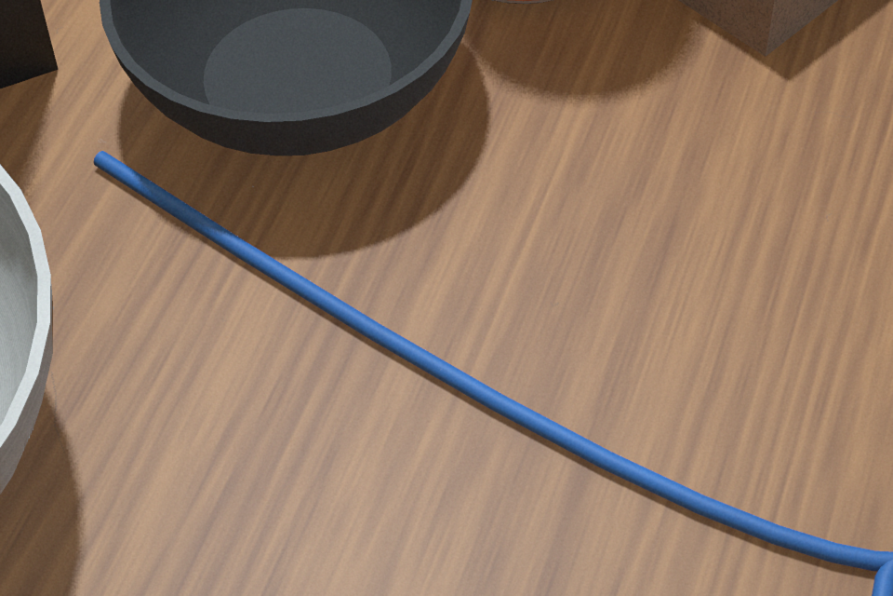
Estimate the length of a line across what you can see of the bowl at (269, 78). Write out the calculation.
Actual size ≈ 8.3 cm
Endpoints: (130, 78), (439, 78)
Size in pixels = 439 - 130 = 309 px
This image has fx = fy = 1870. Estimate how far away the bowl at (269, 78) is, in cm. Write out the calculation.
Depth = focal length · actual size / size in pixels = 1870 · 8.3 / 309 = 50.2 cm
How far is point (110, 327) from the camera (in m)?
0.501
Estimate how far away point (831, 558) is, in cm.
45.0
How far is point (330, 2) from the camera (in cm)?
56.8
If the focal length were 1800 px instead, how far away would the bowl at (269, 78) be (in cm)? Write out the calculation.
Depth = focal length · actual size / size in pixels = 1800 · 8.3 / 309 = 48.3 cm
